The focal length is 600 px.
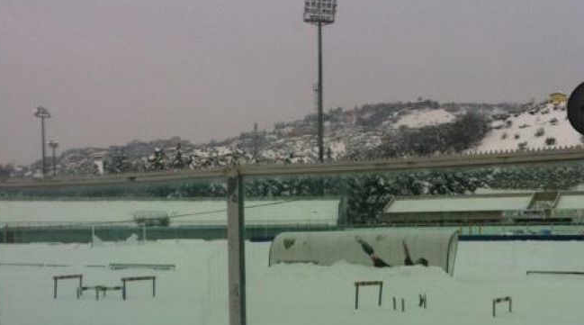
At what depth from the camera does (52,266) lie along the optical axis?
435 centimetres

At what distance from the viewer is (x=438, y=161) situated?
9.17 feet

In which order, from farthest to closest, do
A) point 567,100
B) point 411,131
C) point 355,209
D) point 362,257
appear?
point 411,131 → point 362,257 → point 355,209 → point 567,100

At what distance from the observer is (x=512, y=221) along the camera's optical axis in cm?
356

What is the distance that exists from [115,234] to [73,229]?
301mm

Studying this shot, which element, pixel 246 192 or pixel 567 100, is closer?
pixel 567 100

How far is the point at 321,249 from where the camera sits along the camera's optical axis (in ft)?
13.0

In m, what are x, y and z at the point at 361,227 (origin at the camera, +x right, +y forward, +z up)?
(0.39, 3.41, -0.36)

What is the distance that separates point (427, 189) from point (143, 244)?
1.82 m

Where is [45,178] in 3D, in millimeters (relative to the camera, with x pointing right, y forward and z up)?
(-1723, 4188, -113)

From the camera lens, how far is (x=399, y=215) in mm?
3438

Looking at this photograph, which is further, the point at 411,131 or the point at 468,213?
the point at 411,131

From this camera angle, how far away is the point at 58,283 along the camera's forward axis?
480 cm

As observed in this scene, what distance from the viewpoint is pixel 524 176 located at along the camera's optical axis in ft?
9.62

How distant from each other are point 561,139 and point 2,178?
7757 centimetres

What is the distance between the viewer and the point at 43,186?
4165 millimetres

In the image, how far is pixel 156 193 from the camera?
3.69m

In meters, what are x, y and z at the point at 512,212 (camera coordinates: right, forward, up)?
(1.21, 3.34, -0.28)

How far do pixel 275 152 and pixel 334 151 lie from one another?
797 centimetres

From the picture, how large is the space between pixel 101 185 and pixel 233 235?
1.16 metres

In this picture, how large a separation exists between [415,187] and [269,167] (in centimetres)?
78

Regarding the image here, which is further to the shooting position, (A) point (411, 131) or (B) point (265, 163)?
(A) point (411, 131)

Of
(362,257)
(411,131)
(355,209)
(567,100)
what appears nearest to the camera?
(567,100)
